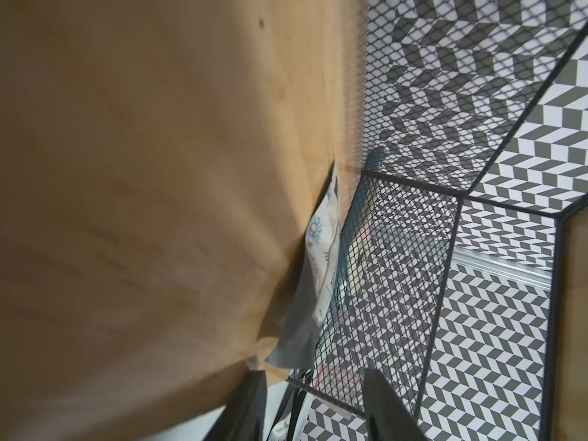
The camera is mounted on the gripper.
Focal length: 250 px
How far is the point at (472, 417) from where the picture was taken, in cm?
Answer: 52.6 cm
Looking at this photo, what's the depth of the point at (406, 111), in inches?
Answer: 13.7 in
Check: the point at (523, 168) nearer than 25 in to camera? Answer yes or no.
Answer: yes
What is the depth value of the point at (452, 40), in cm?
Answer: 26.2 cm
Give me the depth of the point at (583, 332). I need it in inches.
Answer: 5.3 in
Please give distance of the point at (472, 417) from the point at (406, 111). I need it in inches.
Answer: 24.7 in
